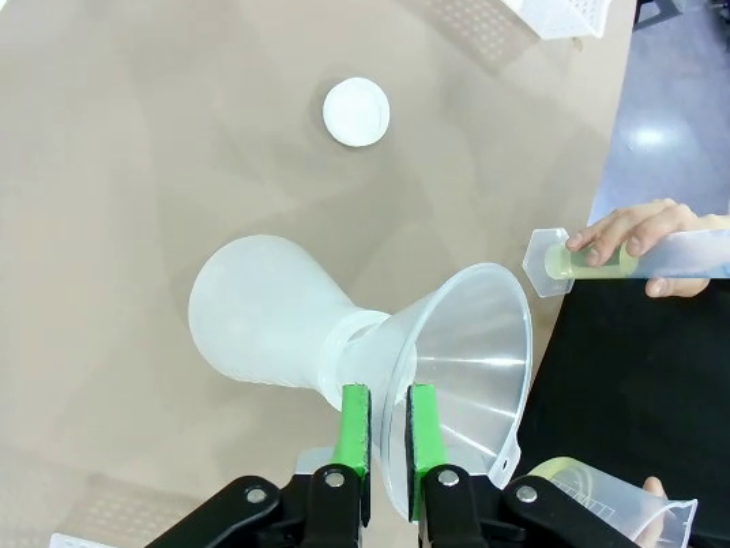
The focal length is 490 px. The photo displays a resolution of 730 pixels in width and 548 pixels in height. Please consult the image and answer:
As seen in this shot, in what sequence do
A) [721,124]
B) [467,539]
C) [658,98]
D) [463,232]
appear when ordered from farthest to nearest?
1. [721,124]
2. [658,98]
3. [463,232]
4. [467,539]

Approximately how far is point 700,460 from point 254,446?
402 mm

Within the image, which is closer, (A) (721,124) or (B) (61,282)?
(B) (61,282)

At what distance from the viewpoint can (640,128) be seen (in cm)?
206.2

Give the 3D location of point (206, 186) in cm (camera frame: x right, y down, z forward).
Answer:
(-11.0, -6.1, 32.9)

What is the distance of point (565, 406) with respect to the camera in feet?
1.672

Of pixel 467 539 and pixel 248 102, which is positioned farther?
pixel 248 102

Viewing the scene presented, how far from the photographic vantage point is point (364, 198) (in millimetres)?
390

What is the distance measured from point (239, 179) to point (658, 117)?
2.519 metres

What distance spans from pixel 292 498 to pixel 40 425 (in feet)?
0.909

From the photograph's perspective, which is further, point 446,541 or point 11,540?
point 11,540

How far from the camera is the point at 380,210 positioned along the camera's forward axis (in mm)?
399

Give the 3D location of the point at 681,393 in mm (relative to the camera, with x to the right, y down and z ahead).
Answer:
(307, 113, 401)

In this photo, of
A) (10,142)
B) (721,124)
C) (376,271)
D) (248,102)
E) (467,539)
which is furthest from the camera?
(721,124)

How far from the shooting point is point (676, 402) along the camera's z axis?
40.4cm

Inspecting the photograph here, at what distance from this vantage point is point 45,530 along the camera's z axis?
0.280 meters

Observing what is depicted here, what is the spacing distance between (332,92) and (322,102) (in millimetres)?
12

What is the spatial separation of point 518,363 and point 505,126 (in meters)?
0.320

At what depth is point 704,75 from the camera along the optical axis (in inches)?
97.26

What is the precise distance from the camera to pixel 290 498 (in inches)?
4.13

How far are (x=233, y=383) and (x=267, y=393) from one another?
29mm

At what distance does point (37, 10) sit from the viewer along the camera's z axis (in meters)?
0.251

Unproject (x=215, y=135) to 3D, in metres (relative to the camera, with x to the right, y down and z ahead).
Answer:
(-0.104, -0.097, 0.328)
